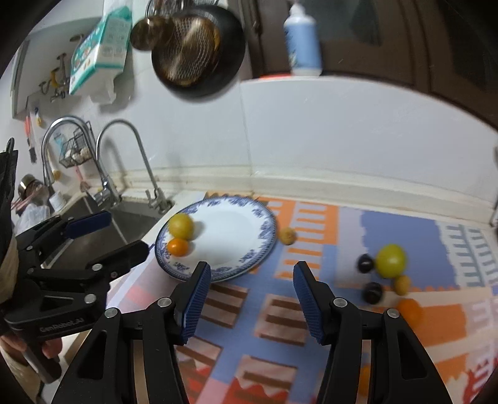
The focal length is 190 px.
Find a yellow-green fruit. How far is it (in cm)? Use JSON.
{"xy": [180, 226], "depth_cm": 31.8}
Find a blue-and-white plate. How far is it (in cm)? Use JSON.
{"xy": [236, 229], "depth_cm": 34.2}
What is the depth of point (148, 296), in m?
0.24
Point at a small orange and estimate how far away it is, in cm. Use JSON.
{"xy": [177, 247], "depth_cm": 29.3}
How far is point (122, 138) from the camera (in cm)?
49.1
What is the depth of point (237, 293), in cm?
24.0
